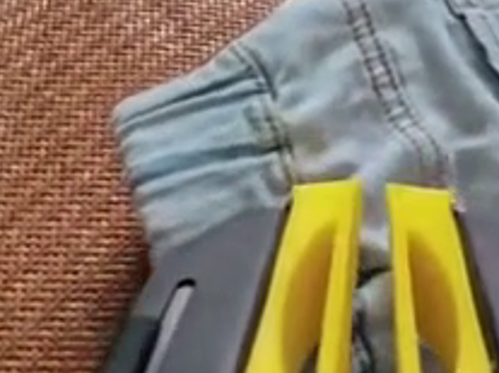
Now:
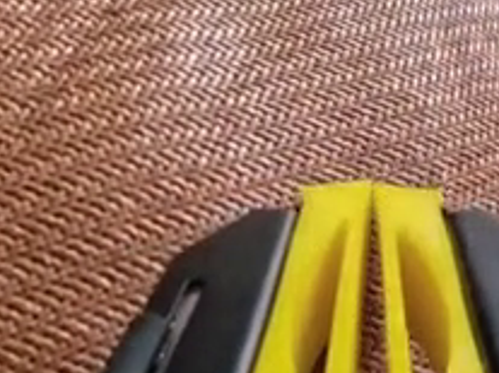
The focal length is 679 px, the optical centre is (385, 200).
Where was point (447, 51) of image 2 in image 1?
hidden
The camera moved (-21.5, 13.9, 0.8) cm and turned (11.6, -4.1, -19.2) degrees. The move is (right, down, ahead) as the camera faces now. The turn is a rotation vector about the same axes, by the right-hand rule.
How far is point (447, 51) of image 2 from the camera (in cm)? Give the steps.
In image 1: hidden, so can't triangulate
Estimated depth ~ 78.2 cm
